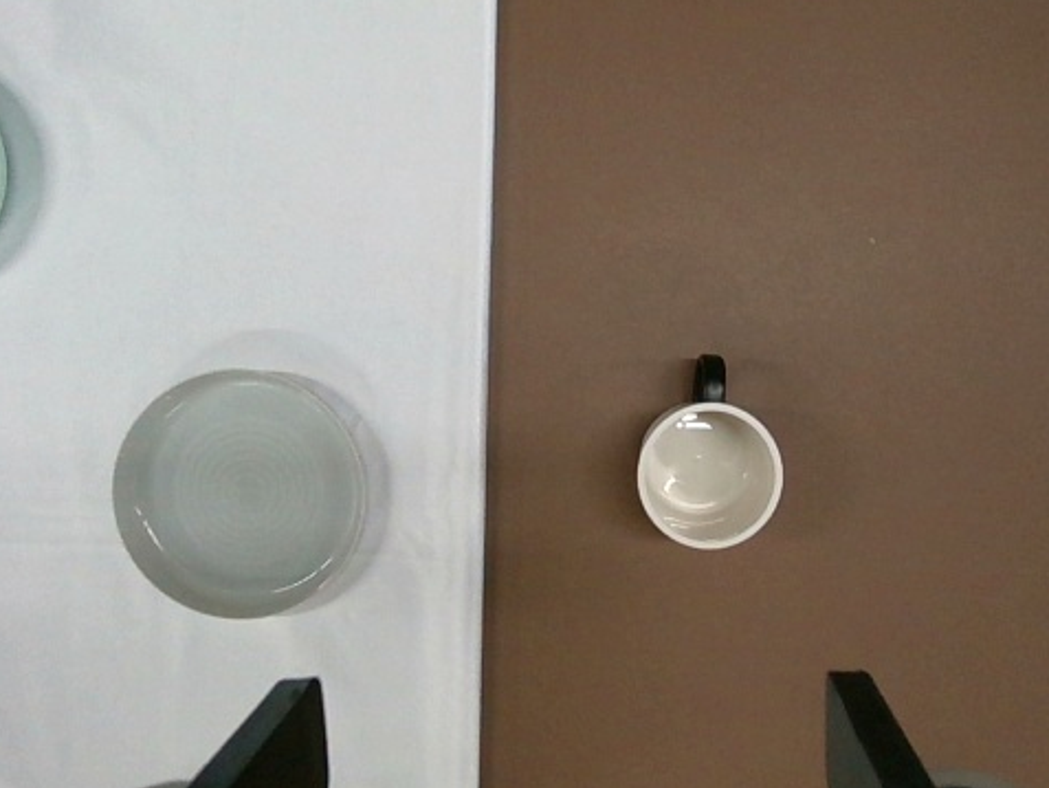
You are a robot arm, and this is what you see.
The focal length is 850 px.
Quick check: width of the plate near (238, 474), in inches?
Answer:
7.2
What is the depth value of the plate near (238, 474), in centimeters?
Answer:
62.4
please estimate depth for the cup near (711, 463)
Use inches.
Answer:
24.8
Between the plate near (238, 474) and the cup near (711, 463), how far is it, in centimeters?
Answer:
34.8
